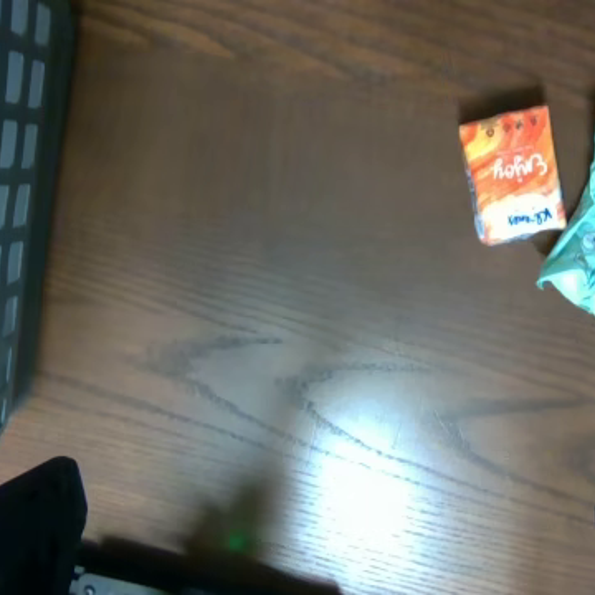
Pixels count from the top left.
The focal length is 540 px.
Lining up with the package located at [509, 154] — what's the left/right and up/down move for the gripper?
[a] left: 10.0 cm, then up: 1.0 cm [b] right: 10.0 cm, then up: 1.0 cm
[b]
From the fingertips, how far forward (along the gripper axis) is the package located at [509, 154]?
[a] 24.9 cm [b] 41.1 cm
[a]
